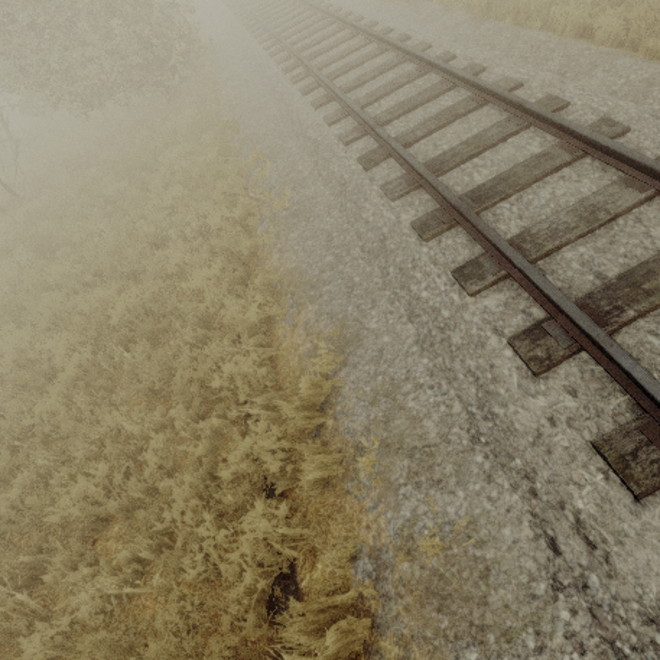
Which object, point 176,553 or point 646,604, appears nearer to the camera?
point 646,604

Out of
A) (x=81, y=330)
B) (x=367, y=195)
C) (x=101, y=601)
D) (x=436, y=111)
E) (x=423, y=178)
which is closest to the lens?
(x=101, y=601)

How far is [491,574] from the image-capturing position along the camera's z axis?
2882 millimetres

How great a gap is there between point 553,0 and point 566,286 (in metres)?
7.64

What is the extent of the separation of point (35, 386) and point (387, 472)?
18.8 ft

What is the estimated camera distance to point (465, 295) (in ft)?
13.4

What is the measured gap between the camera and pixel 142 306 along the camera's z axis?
708cm

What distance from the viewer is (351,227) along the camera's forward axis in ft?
18.9

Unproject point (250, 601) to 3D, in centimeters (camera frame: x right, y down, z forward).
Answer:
(-59, 207, 384)

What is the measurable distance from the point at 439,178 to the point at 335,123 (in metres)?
3.06

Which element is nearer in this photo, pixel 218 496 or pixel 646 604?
pixel 646 604

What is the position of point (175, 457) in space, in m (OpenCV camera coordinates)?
(-1.66, 1.36, 5.41)

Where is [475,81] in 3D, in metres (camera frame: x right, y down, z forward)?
(2.06, -3.50, 6.05)

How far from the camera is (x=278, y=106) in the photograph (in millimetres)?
9705

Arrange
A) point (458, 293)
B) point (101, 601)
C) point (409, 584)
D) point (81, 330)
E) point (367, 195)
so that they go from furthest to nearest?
point (81, 330) → point (367, 195) → point (101, 601) → point (458, 293) → point (409, 584)

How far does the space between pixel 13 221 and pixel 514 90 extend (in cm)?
1198

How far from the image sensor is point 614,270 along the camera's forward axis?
11.7 ft

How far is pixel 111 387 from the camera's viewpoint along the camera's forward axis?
263 inches

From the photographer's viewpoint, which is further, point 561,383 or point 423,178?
point 423,178

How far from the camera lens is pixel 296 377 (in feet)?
15.9

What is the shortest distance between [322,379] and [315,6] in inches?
518

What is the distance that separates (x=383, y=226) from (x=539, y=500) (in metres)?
3.37

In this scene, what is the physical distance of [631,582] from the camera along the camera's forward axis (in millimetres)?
2455
